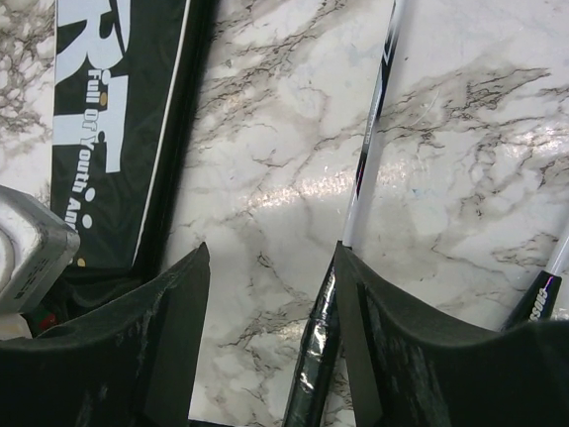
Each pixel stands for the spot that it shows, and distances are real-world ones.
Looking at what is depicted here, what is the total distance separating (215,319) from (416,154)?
0.191 metres

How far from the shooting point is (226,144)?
0.296 meters

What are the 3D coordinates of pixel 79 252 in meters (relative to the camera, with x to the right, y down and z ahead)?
(-0.186, 0.035, 0.353)

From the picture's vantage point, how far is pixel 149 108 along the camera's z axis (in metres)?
0.311

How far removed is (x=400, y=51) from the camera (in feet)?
0.765

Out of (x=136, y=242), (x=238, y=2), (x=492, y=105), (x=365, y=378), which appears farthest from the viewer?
(x=136, y=242)

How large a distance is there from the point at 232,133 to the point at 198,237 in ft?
0.282

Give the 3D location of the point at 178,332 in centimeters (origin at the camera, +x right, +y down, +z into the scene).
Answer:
(-2.9, 3.3, 10.7)

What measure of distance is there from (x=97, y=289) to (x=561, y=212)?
278 mm

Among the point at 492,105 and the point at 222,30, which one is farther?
the point at 222,30

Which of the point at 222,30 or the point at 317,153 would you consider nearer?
the point at 317,153

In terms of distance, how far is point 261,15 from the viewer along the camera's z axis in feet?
0.917

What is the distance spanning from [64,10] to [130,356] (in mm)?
414

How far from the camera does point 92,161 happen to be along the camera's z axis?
34.6cm

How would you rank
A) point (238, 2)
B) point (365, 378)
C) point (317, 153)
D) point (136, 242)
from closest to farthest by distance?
1. point (365, 378)
2. point (317, 153)
3. point (238, 2)
4. point (136, 242)

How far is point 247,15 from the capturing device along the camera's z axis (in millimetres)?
285

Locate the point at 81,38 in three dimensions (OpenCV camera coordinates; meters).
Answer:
(-0.190, -0.164, 0.359)

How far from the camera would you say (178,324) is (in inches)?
4.24

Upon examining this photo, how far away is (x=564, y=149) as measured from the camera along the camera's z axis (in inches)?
7.68

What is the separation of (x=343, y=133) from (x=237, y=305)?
0.483ft

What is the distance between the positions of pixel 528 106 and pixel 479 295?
10.5cm

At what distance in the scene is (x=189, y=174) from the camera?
1.029 feet

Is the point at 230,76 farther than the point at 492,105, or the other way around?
the point at 230,76
